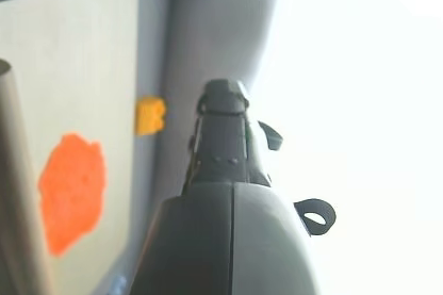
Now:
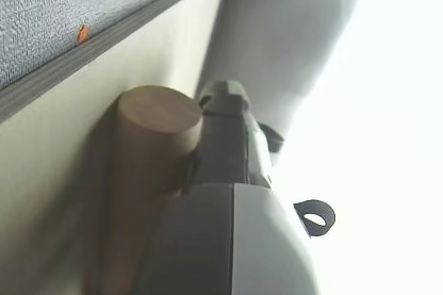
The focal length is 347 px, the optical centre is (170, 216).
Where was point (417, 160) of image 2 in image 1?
[372, 127]
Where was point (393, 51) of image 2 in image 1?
[323, 25]
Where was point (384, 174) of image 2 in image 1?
[344, 143]
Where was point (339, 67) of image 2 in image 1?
[277, 45]
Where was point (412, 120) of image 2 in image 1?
[357, 88]
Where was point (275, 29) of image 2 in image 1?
[216, 17]
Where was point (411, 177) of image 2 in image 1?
[370, 144]
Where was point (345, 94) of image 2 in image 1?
[289, 68]
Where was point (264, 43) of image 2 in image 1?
[210, 30]
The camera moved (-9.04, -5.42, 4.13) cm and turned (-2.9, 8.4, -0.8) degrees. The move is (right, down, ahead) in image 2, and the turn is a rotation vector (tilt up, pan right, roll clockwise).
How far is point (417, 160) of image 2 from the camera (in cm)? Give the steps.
Match in image 1: (372, 127)
Lens distortion: too large to triangulate
Estimated depth ≈ 34.5 cm
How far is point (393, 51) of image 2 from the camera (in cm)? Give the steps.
Match in image 1: (323, 25)
Lens distortion: too large to triangulate
Estimated depth ≈ 28.4 cm
